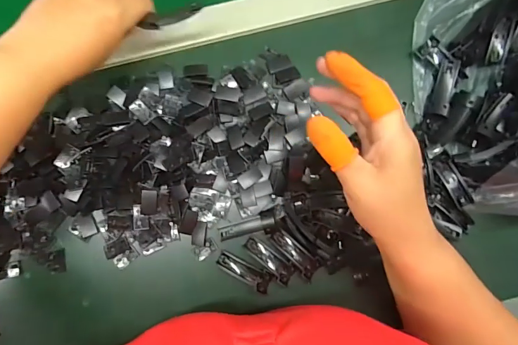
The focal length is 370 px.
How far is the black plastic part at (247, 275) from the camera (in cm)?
37.2
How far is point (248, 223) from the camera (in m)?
0.372
